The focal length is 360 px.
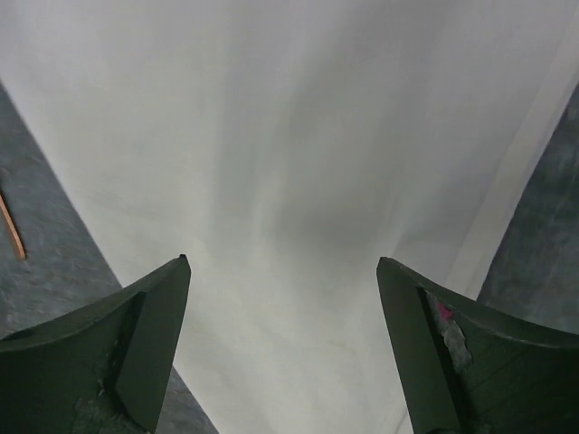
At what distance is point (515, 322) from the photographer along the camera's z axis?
0.268ft

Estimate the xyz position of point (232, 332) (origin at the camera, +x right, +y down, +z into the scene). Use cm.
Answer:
(-3.3, 6.9, 21.2)

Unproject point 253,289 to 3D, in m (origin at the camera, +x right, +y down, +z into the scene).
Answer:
(-0.019, 0.040, 0.197)

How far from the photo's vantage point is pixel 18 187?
248mm

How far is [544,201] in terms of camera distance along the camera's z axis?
137mm

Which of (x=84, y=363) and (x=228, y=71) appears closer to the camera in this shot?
(x=84, y=363)

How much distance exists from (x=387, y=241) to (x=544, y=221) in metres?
0.061

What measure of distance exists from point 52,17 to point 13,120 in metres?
0.078

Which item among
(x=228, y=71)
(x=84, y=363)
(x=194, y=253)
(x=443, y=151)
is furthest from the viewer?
(x=194, y=253)

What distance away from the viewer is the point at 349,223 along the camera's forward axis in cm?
16.7

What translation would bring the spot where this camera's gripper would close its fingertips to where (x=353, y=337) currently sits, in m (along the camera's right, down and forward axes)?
(0.036, 0.042, 0.035)

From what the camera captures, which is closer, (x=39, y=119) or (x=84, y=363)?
(x=84, y=363)

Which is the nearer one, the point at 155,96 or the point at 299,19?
the point at 299,19

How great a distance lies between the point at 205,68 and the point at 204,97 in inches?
0.53

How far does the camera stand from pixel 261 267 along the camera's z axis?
191mm

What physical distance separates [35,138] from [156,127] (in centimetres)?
9.9

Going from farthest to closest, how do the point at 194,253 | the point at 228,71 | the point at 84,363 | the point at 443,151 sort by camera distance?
the point at 194,253 → the point at 228,71 → the point at 443,151 → the point at 84,363

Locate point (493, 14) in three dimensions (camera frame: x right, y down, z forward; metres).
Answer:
(0.074, -0.073, 0.126)

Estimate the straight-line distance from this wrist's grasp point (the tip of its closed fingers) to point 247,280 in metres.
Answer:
0.054

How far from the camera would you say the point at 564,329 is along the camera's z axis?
0.147 m

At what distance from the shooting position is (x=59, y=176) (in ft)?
0.751

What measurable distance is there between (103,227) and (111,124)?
0.068m

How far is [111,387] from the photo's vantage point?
0.084 meters

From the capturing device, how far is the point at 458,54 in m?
0.133

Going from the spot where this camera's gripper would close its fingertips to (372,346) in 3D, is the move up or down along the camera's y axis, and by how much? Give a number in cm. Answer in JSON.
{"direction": "down", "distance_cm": 4.6}

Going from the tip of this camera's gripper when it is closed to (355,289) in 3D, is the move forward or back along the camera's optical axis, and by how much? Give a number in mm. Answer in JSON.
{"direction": "forward", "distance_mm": 26}

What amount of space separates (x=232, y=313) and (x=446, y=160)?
0.141 meters
